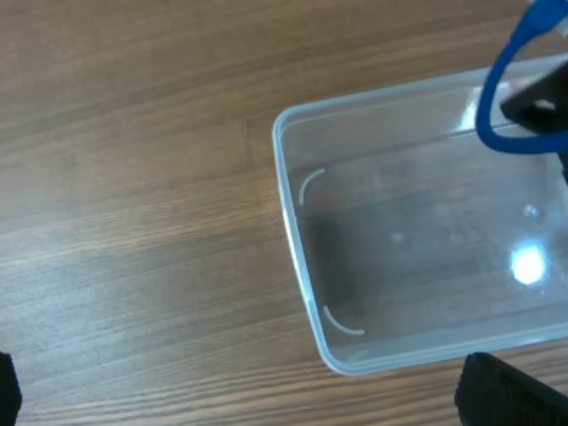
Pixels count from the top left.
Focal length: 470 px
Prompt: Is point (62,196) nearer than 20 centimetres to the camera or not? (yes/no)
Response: No.

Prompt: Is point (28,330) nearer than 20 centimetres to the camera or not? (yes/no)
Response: No.

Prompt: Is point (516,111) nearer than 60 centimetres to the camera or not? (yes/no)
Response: Yes.

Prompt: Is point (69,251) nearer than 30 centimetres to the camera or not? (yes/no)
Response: No.

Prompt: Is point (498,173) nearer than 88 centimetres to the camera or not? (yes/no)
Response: Yes.

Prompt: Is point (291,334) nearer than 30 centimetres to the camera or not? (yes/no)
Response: No.

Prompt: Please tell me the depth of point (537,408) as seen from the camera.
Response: 7.5 centimetres.

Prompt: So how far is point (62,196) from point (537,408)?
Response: 42.0 centimetres.

